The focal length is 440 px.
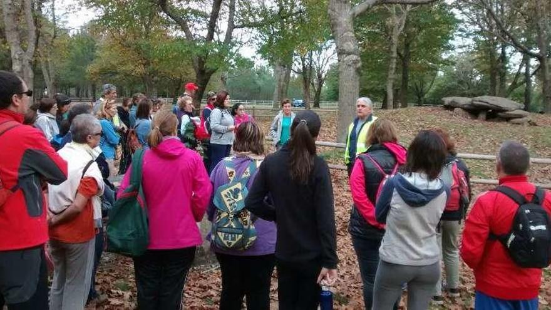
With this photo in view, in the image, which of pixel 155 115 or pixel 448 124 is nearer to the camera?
pixel 155 115

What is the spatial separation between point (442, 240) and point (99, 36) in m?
37.6

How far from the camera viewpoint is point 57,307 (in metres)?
3.69

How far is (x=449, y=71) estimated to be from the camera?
43.3 meters

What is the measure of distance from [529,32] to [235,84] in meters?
49.1

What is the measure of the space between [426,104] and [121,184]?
46.2 meters

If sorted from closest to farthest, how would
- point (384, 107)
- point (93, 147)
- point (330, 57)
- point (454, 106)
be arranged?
point (93, 147)
point (454, 106)
point (384, 107)
point (330, 57)

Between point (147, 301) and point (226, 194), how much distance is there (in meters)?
1.03

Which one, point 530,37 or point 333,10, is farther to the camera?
point 530,37

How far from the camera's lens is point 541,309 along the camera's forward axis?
196 inches

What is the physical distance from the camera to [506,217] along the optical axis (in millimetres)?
2969

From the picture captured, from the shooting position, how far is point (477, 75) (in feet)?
139

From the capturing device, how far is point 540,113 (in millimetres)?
25031

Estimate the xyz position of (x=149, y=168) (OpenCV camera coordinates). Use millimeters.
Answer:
(-944, 98, 3275)

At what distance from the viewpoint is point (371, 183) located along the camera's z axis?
3.63m

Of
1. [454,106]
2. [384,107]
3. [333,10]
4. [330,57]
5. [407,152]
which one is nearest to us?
[407,152]

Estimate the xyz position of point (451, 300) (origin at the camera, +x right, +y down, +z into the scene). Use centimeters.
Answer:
(204, 168, 507)

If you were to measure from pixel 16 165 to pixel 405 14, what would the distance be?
80.0 feet

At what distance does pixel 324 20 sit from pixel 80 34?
84.2ft

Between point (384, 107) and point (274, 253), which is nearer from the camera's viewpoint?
point (274, 253)

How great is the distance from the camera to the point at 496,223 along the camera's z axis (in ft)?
9.88

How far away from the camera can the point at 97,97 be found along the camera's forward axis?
64375 millimetres

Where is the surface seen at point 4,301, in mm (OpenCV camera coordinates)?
(-1898, 1027, 3068)
